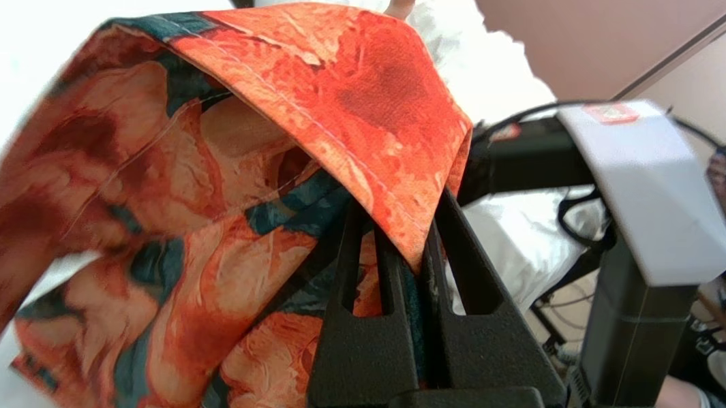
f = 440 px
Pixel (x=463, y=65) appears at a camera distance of 1160 millimetres.
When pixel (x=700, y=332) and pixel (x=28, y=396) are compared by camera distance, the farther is pixel (x=700, y=332).
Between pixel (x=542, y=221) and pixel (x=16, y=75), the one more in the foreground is pixel (x=16, y=75).
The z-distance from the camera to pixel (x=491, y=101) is 1156 millimetres.
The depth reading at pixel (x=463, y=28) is 1199 millimetres.
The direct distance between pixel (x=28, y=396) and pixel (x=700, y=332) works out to 1591 millimetres.
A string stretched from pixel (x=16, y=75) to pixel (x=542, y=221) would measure 1097 millimetres.
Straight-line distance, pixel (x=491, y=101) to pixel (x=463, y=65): 119 millimetres.
